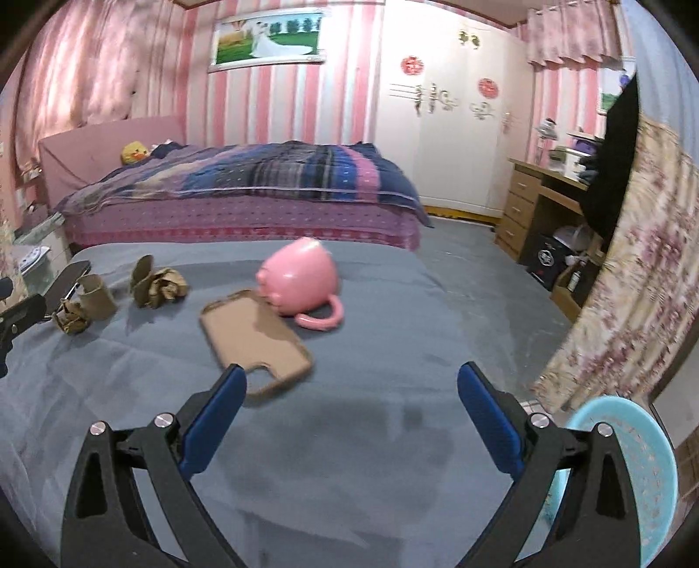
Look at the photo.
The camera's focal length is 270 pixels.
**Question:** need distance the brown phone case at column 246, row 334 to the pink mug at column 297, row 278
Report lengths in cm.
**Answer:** about 7.9 cm

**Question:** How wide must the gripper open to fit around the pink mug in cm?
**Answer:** about 10.2 cm

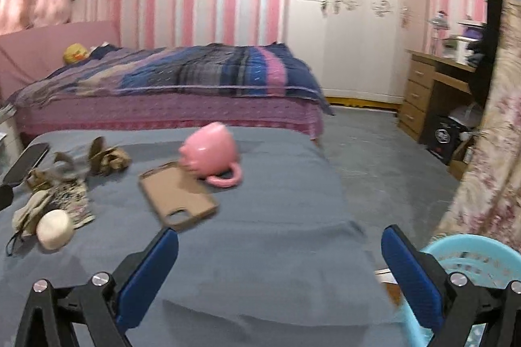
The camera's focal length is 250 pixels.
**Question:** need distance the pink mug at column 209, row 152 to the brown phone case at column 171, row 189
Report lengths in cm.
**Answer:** about 7.9 cm

